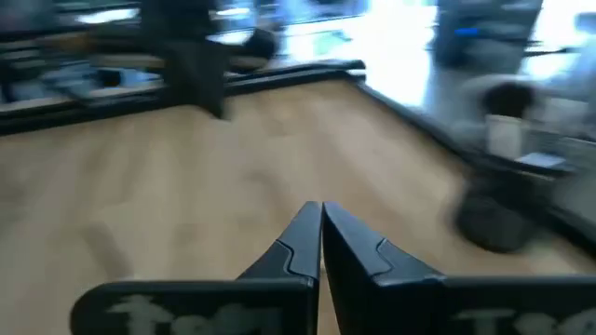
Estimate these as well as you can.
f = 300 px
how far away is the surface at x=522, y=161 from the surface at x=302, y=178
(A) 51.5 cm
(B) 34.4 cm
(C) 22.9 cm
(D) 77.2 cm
C
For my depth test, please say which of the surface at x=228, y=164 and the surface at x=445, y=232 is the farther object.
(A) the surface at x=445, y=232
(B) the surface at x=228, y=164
B
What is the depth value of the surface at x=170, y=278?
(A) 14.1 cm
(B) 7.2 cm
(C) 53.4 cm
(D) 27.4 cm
D
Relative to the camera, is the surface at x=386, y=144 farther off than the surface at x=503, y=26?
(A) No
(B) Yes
A
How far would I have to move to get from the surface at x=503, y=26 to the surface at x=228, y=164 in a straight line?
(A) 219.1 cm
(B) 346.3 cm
B
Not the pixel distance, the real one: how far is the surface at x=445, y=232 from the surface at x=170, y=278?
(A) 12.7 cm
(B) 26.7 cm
B
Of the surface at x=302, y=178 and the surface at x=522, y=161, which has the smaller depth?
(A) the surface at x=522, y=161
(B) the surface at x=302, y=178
A
